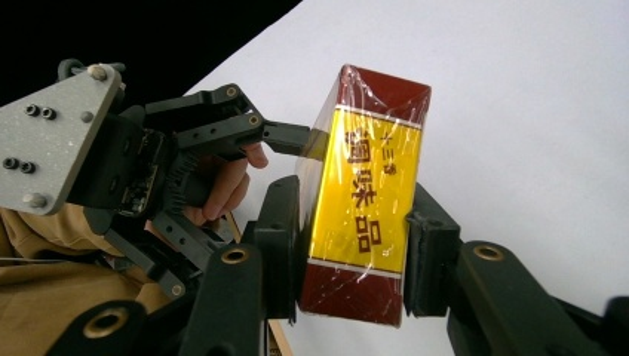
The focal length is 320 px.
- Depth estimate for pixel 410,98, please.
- About 3.3 in
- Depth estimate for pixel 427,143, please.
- About 11.9 in
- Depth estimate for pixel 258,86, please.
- About 17.6 in
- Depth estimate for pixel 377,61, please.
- About 14.9 in
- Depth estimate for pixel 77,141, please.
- About 5.0 in
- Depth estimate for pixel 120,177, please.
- About 6.5 in
